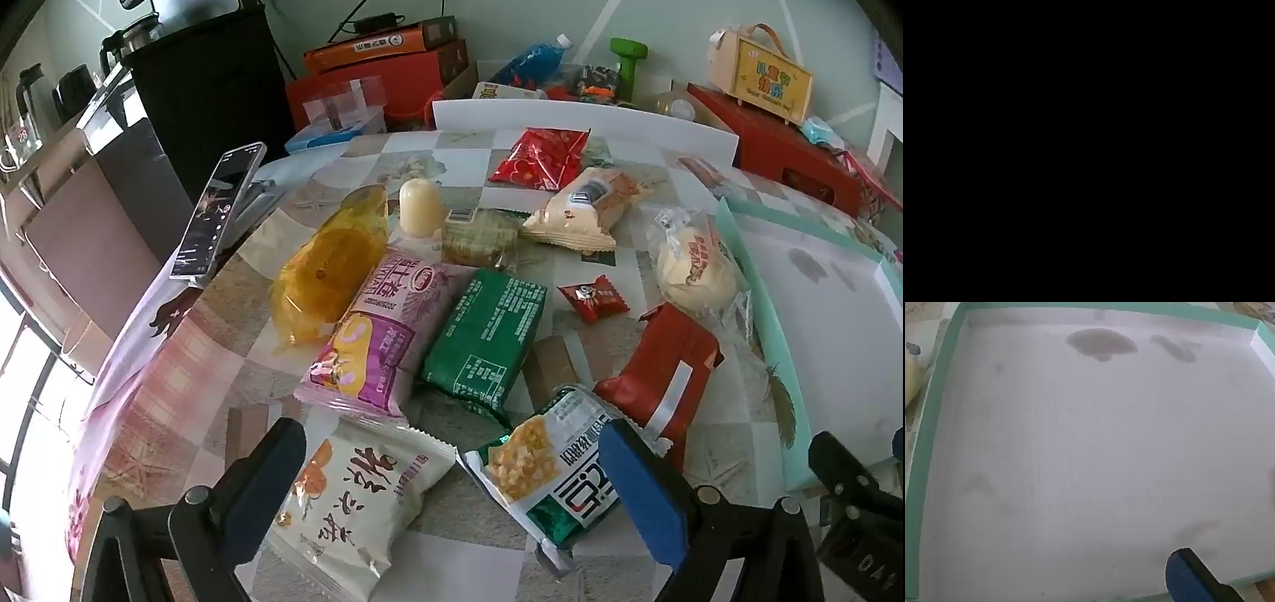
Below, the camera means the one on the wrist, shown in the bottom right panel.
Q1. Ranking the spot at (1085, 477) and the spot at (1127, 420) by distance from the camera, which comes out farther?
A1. spot at (1127, 420)

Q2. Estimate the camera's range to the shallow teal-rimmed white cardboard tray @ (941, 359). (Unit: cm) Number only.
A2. 18.2

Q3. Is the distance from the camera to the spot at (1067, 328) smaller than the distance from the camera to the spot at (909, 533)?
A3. no

